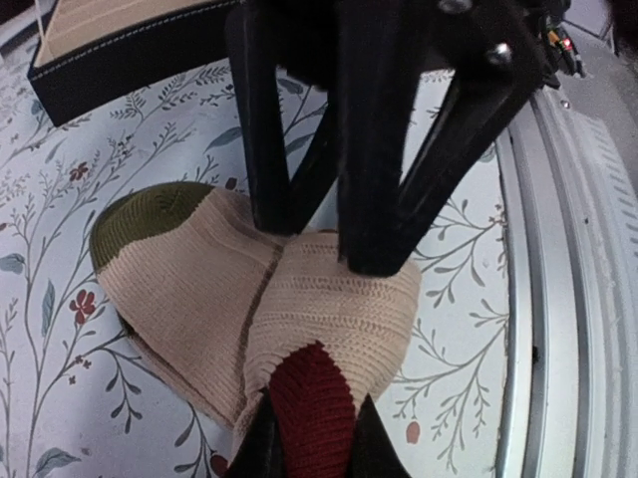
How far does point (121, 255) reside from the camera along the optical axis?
0.374 ft

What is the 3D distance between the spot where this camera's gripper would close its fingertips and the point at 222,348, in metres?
0.038

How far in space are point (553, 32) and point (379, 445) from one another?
46.3 centimetres

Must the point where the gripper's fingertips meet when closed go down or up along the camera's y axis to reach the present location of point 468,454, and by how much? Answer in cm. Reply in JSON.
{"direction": "down", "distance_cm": 3.2}

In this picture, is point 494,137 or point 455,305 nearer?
point 494,137

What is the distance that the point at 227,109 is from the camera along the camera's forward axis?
19.4 cm

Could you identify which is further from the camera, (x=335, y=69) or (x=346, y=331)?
(x=335, y=69)

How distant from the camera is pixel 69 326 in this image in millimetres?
120

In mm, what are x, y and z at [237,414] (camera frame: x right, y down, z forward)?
(-26, 61, 101)

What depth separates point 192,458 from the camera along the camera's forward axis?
0.099m

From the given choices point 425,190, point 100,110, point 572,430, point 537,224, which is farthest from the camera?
point 100,110

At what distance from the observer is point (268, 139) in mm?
101

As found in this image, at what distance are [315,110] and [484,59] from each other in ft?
0.448

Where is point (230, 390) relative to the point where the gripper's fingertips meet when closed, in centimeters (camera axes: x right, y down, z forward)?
(-2.9, 0.1, 1.0)

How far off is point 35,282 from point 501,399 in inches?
8.65

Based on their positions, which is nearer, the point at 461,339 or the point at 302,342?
the point at 302,342

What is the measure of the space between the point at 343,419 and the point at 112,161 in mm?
181

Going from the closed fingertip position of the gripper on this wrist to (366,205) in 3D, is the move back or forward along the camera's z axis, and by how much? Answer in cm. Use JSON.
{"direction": "back", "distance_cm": 2.7}

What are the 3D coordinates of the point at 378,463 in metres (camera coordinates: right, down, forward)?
(0.013, 0.047, 0.057)

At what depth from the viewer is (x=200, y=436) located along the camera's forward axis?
4.06 inches

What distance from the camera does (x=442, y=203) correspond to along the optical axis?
0.077 meters

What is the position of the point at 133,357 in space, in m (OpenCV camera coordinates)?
(-0.073, 0.049, 0.116)

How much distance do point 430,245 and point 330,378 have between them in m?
0.093

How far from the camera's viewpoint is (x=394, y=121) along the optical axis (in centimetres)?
6.0

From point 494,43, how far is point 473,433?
13.0 centimetres

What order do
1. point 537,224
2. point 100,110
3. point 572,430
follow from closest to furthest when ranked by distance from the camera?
point 572,430, point 537,224, point 100,110

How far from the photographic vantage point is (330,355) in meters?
0.078
